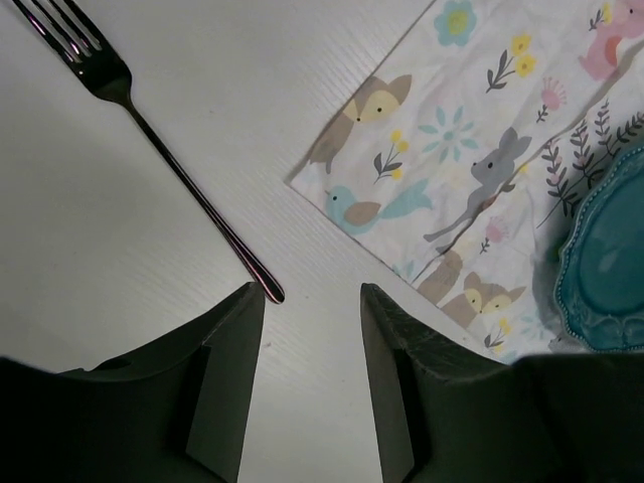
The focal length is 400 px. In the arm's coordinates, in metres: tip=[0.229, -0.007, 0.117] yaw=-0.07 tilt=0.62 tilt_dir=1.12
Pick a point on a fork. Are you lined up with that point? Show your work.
Fork: at (91, 57)
Spot straight below the gripper: (270, 221)
Gap right in the image ≈ -0.087 m
Gap up in the image ≈ 0.092 m
Image right, in the arm's axes = (cos(yaw), sin(yaw)) = (cos(-0.07), sin(-0.07)) = (0.998, -0.070)
Image up, in the arm's axes = (-sin(yaw), cos(yaw)) = (0.070, 0.998)
Move = gap right × image right + gap up × image up = -0.087 × (0.998, -0.070) + 0.092 × (0.070, 0.998) = (-0.080, 0.098) m
New position = tip + move = (0.229, -0.007) + (-0.080, 0.098) = (0.149, 0.091) m
Length of the move = √((-0.080)² + 0.098²) = 0.127 m
Lined up (within 0.02 m)? 0.127 ≥ 0.02, so no
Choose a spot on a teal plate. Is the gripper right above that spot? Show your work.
Teal plate: at (600, 282)
Spot straight below the gripper: (270, 221)
Gap right in the image ≈ 0.280 m
Gap up in the image ≈ -0.072 m
Image right, in the arm's axes = (cos(yaw), sin(yaw)) = (cos(-0.07), sin(-0.07)) = (0.998, -0.070)
Image up, in the arm's axes = (-sin(yaw), cos(yaw)) = (0.070, 0.998)
Move = gap right × image right + gap up × image up = 0.280 × (0.998, -0.070) + (-0.072) × (0.070, 0.998) = (0.274, -0.091) m
New position = tip + move = (0.229, -0.007) + (0.274, -0.091) = (0.503, -0.098) m
Length of the move = √(0.274² + (-0.091)²) = 0.289 m
Lined up (within 0.02 m)? 0.289 ≥ 0.02, so no
